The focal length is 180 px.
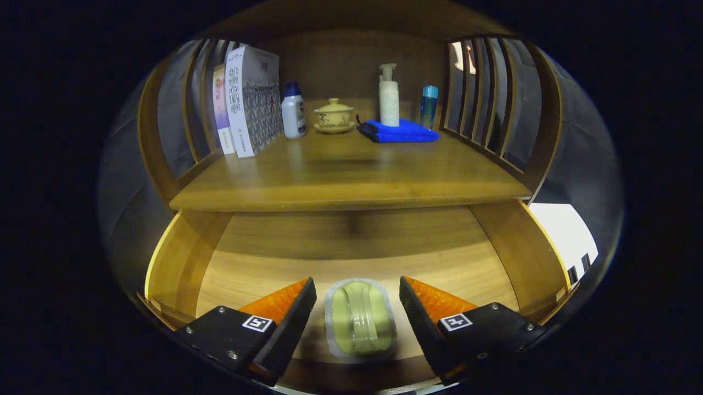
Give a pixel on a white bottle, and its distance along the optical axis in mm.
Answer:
[293, 112], 274 mm

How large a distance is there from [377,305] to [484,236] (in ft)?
0.767

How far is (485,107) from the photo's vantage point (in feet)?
0.762

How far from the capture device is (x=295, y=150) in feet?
0.878

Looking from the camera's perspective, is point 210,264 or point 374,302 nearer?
point 374,302

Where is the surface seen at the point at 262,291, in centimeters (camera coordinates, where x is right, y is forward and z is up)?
(-12.0, 18.2, -12.7)

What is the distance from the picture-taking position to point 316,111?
0.303 m

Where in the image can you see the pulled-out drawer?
[182, 258]

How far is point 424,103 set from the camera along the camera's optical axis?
0.316 meters

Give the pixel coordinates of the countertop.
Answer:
(351, 175)

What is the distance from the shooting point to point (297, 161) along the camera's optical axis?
0.231m

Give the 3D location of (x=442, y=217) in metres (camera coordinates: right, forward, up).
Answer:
(0.153, 0.294, -0.026)

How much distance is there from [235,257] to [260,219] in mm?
92

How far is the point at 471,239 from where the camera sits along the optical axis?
25.1 cm

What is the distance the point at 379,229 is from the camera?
27.4 centimetres

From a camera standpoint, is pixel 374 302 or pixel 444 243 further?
pixel 444 243

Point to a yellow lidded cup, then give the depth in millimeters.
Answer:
(334,116), 301 millimeters

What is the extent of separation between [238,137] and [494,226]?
459 mm

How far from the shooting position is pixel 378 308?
5.84 inches

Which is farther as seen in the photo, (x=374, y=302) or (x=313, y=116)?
(x=313, y=116)

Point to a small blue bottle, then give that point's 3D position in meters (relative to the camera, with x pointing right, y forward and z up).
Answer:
[428, 104], at (0.158, 0.310, 0.251)

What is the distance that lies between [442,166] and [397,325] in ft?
0.770

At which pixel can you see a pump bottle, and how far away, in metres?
(389,96), 0.305 metres
